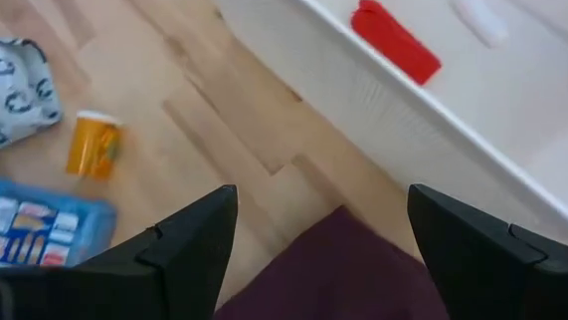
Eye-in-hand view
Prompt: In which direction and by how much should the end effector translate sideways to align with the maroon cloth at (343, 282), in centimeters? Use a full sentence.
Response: The off-center distance of the maroon cloth at (343, 282) from the gripper centerline is 2.3 cm right.

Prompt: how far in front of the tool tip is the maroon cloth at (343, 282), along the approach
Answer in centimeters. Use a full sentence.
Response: Counting only the direction the gripper points, the maroon cloth at (343, 282) is ahead of the jaw tips by 11.4 cm.

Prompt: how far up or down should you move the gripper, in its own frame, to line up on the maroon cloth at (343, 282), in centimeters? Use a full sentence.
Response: For the arm to point straight at the maroon cloth at (343, 282), its up/down shift in gripper coordinates is 13.9 cm down.

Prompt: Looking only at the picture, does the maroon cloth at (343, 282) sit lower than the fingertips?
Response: Yes.

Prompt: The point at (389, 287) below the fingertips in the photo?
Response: Yes.

